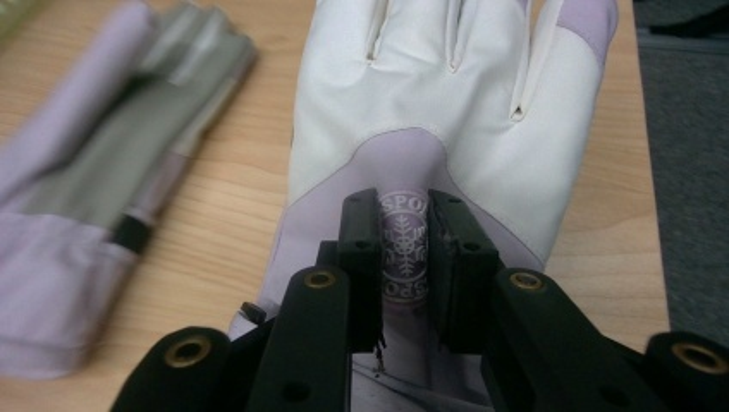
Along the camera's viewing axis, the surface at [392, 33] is one hundred thirty-nine millimetres out.
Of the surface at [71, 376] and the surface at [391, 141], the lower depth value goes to the surface at [391, 141].
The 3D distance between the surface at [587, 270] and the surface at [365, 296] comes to one hundred twenty-nine millimetres.
